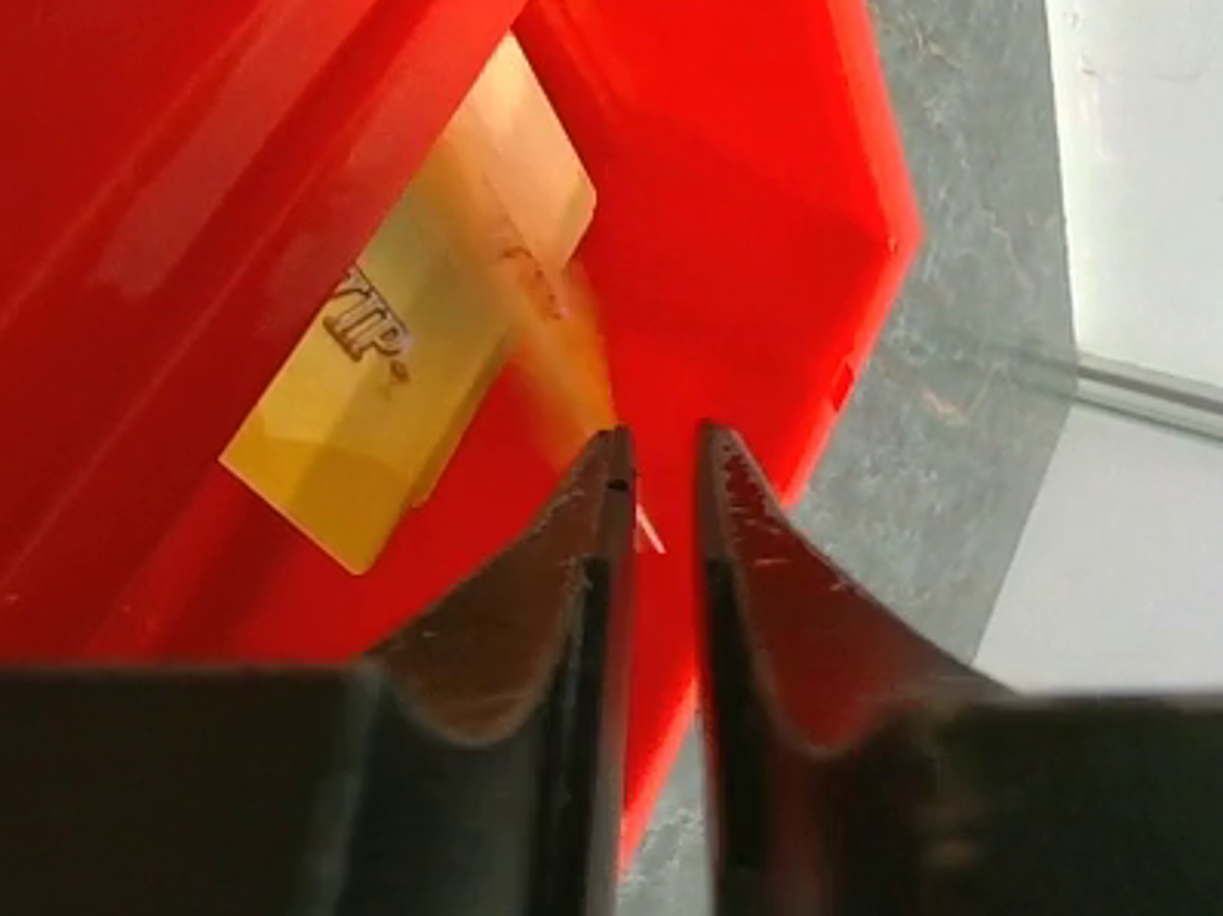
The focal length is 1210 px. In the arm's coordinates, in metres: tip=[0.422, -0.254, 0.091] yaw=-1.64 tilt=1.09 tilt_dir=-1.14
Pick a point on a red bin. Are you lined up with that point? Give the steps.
Red bin: at (44, 124)
Going straight down, the gripper lands at: (356, 372)
Offset right in the picture ~ -0.062 m
Offset up in the picture ~ 0.057 m
Picture right, in the arm's axes = (cos(yaw), sin(yaw)) = (cos(-1.64), sin(-1.64)) = (-0.069, -0.998)
Picture up, in the arm's axes = (-sin(yaw), cos(yaw)) = (0.998, -0.069)
Move = offset right * picture right + offset up * picture up = -0.062 * (-0.069, -0.998) + 0.057 * (0.998, -0.069) = (0.061, 0.058) m
Goal = tip + move = (0.422, -0.254) + (0.061, 0.058) = (0.483, -0.196) m
Length of the move = sqrt(0.061**2 + 0.058**2) = 0.084 m
Lined up (within 0.02 m)? 0.084 >= 0.02, so no
